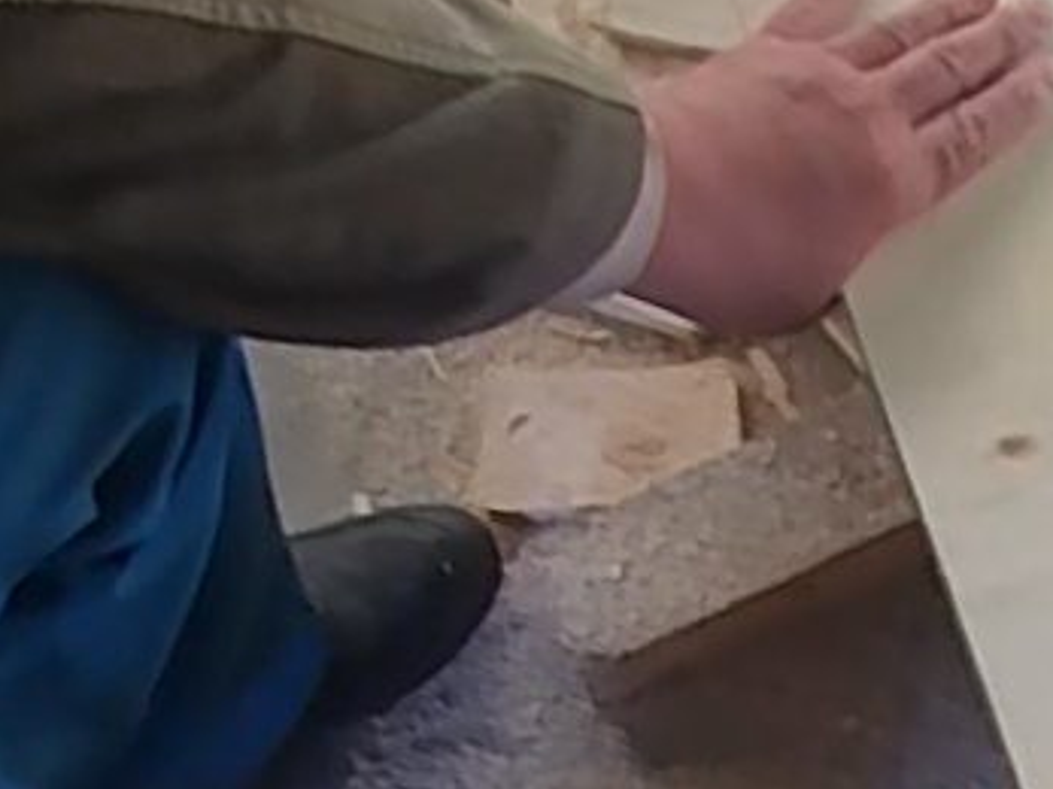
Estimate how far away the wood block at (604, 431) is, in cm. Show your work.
Edge pixels: (474, 451), (743, 437)
Physical size ≈ 14.9 cm
Apparent size = √((743 - 474)² + (451 - 437)²) = 269 px
Focal length ≈ 1770 px
Depth = focal length · physical size / apparent size = 1770 · 14.9 / 269 = 98.0 cm
